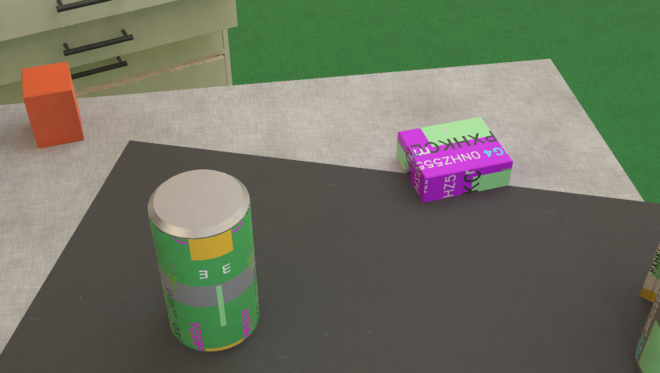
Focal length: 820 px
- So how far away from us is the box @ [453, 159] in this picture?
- about 71.3 cm
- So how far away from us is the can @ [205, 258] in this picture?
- about 52.5 cm
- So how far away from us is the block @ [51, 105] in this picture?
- about 74.6 cm
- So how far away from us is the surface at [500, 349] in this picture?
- about 59.5 cm
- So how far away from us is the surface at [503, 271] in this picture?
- about 65.2 cm
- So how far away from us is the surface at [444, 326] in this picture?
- about 61.0 cm
